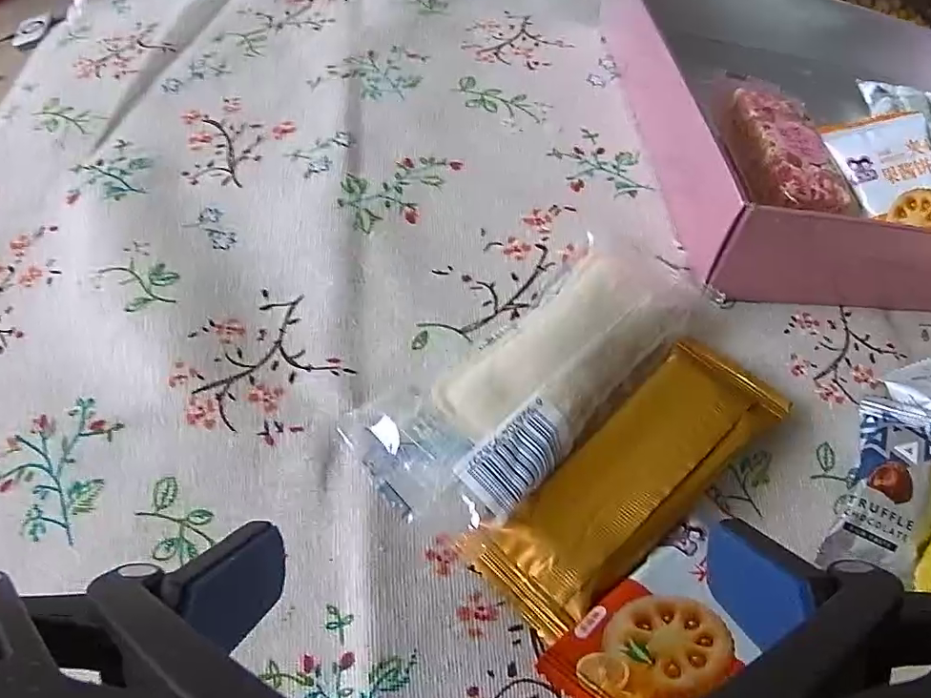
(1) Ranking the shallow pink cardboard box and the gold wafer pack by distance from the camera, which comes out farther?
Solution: the shallow pink cardboard box
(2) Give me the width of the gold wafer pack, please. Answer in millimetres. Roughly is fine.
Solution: ~33 millimeters
